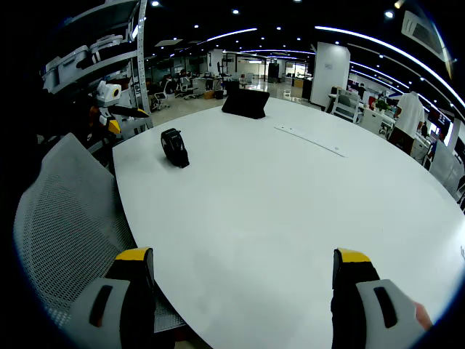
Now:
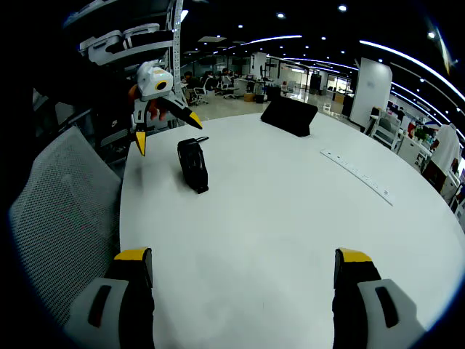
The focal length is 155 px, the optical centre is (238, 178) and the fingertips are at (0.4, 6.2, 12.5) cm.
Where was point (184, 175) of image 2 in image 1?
[168, 159]
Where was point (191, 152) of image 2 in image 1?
[173, 136]
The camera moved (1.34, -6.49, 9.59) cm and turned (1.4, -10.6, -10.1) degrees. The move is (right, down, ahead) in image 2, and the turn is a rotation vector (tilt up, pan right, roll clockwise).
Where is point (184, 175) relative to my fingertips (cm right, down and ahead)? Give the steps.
Match in image 1: (168, 159)
Lens distortion: too large to triangulate
Depth ≈ 32.9 cm
Right of the camera ≈ -12.1 cm
Down from the camera ≈ -0.7 cm
Offset = (right, down, depth) − fingertips = (-12.1, -0.7, 32.9) − (0.4, 6.2, 12.5) = (-12.5, -6.9, 20.4) cm
Between the fingers? no
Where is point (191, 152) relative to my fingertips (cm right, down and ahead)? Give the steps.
Match in image 1: (173, 136)
Lens distortion: too large to triangulate
Depth ≈ 28.2 cm
Right of the camera ≈ -9.0 cm
Down from the camera ≈ -5.0 cm
Offset = (right, down, depth) − fingertips = (-9.0, -5.0, 28.2) − (0.4, 6.2, 12.5) = (-9.4, -11.2, 15.7) cm
Between the fingers? no
